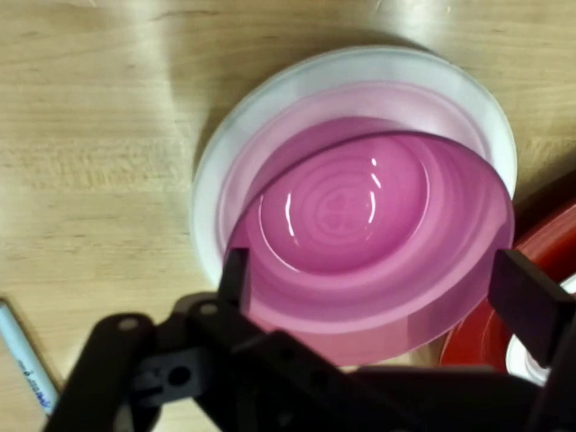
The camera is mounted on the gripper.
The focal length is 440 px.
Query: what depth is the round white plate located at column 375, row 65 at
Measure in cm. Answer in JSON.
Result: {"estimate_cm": 17.7}
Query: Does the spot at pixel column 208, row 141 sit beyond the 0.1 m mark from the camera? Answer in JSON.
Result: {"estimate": true}
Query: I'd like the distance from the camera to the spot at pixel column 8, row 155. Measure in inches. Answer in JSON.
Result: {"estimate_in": 7.4}
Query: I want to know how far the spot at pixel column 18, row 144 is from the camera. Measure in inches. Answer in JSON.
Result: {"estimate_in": 7.3}
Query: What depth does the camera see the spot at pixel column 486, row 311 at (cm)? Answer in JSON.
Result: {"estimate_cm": 25.5}
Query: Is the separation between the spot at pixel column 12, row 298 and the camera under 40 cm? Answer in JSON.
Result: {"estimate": true}
